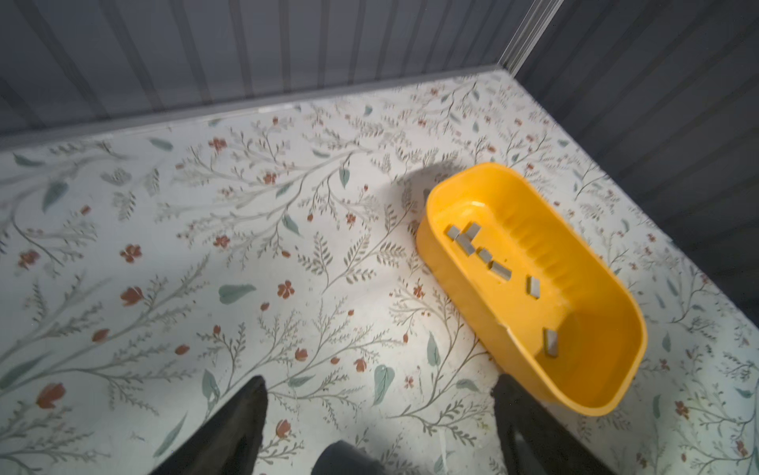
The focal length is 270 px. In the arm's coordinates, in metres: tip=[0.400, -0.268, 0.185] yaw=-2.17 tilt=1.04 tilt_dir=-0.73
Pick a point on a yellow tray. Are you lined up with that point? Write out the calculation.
Yellow tray: at (452, 279)
Where the gripper would land, going straight down: (334, 406)
Error right in the image: about 0.109 m
Error up in the image: about 0.105 m
Image right, in the arm's axes = (cos(yaw), sin(yaw)) = (cos(-2.17), sin(-2.17)) = (-0.564, -0.826)
Image up, in the arm's axes = (-sin(yaw), cos(yaw)) = (0.826, -0.564)
Move = error right * image right + error up * image up = 0.109 * (-0.564, -0.826) + 0.105 * (0.826, -0.564) = (0.025, -0.149) m
Target = tip + move = (0.400, -0.268) + (0.025, -0.149) = (0.425, -0.417) m
Length of the move = sqrt(0.025^2 + (-0.149)^2) = 0.151 m
Lined up (within 0.02 m)? 0.151 >= 0.02, so no
